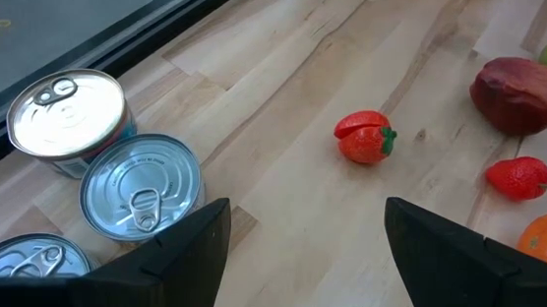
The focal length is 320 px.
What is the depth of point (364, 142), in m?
0.26
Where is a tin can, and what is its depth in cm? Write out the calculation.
Location: (141, 188)
Edge pixels: (86, 218), (193, 154)
Span in pixels = √((193 - 86)² + (218 - 154)²) = 125 px
True span ≈ 8.4 cm
Depth = focal length × true span / span in pixels = 320 × 8.4 / 125 = 21.5 cm
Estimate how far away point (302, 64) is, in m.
0.35
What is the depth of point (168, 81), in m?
0.32
